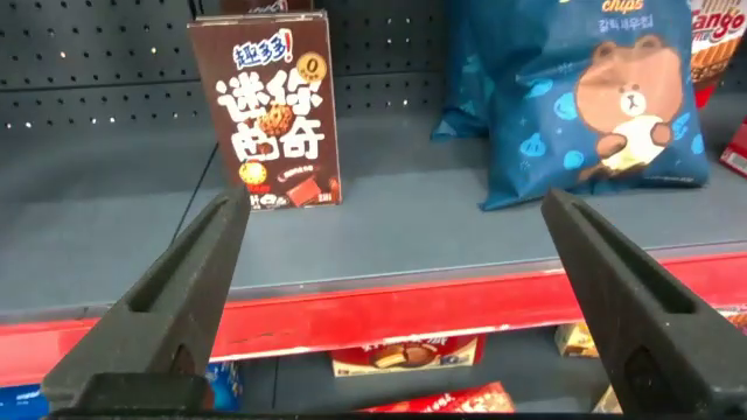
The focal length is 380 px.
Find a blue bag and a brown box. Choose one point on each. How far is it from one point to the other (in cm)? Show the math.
Blue bag: at (584, 95), depth ≈ 29.7 cm
Brown box: at (267, 105), depth ≈ 29.6 cm
Gap in the image plane ≈ 24.5 cm
Depth gap = 29.7 - 29.6 = 0.1 cm
Distance = √(gap in the image plane² + depth gap²) = √(24.5² + 0.1²) = 24.5 cm
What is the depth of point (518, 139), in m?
0.319
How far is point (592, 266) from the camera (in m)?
0.096
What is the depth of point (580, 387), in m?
0.641
